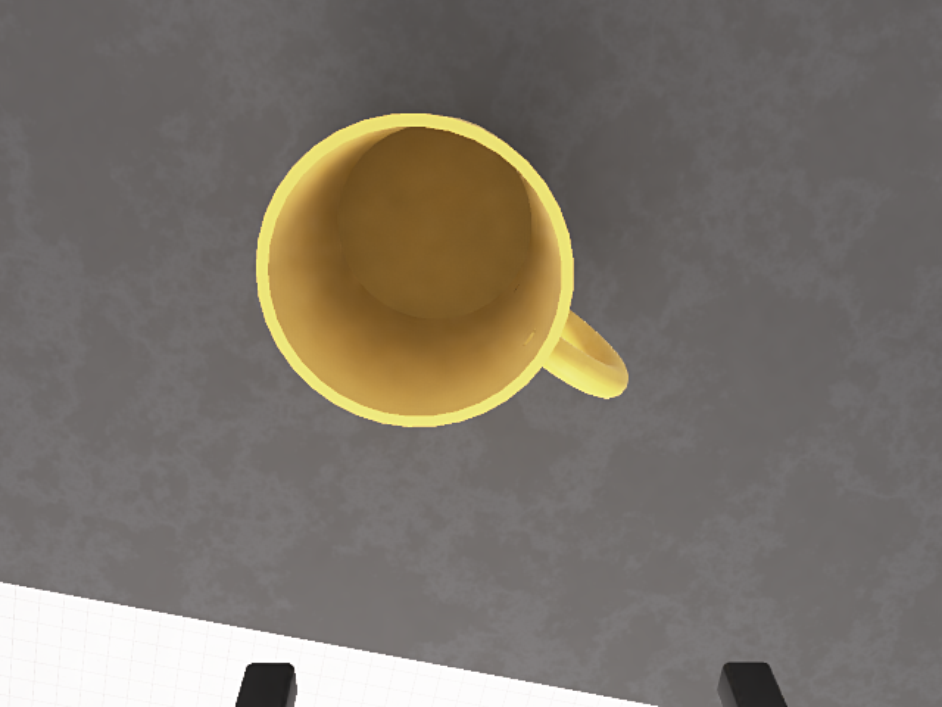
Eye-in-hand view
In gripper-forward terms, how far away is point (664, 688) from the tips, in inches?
6.1 in.
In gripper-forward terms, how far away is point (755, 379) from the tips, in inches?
7.3 in.
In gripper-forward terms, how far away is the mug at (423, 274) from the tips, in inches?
7.5 in.
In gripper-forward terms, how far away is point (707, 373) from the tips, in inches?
7.3 in.
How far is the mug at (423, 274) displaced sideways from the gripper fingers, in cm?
2.2 cm to the left.
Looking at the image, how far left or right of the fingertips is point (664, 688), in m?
0.087 m to the right.
